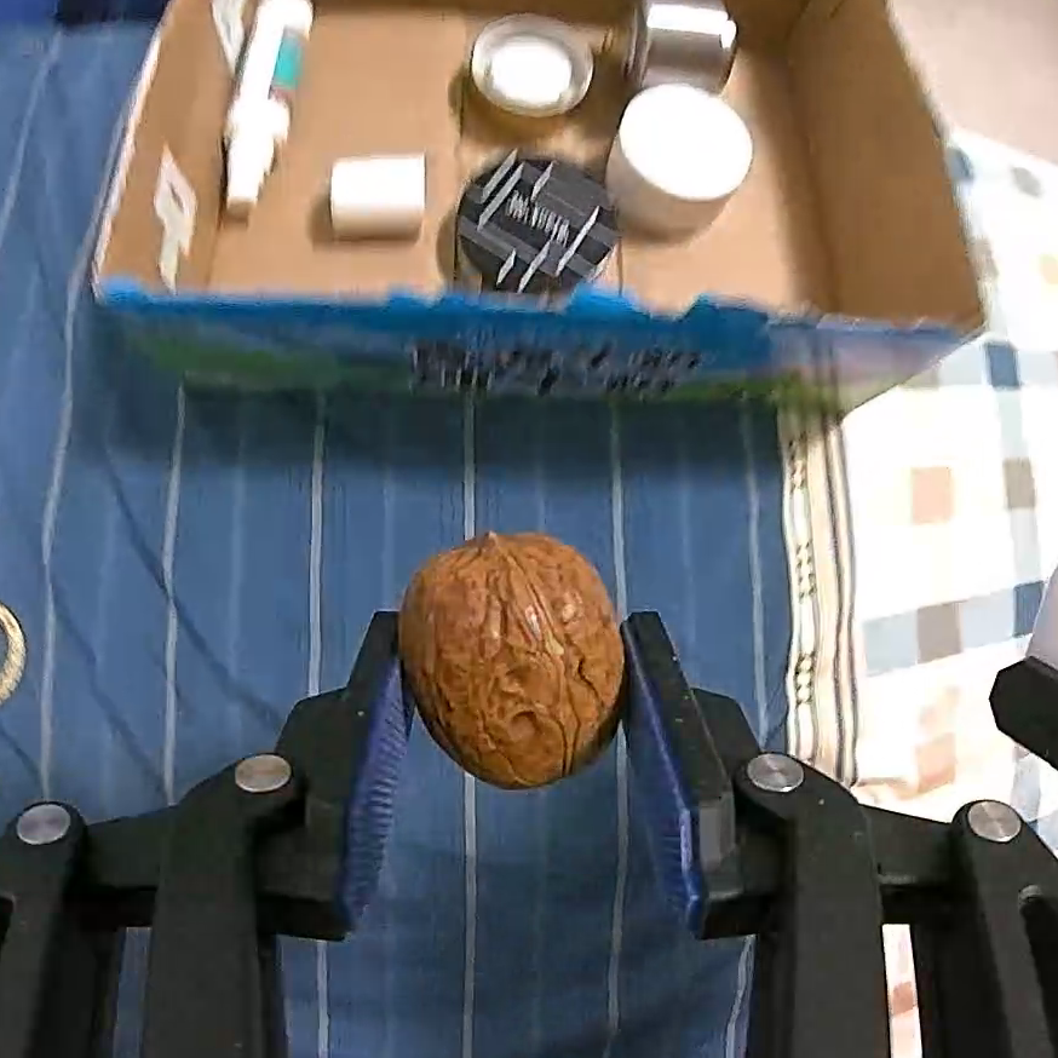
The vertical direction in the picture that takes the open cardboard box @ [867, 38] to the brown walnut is down.
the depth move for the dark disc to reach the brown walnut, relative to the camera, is closer
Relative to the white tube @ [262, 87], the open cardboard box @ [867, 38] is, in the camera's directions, 0.305 metres to the right, 0.030 metres up and 0.018 metres back.
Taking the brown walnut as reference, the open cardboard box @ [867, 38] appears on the right side in the photo.
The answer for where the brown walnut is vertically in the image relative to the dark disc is down.
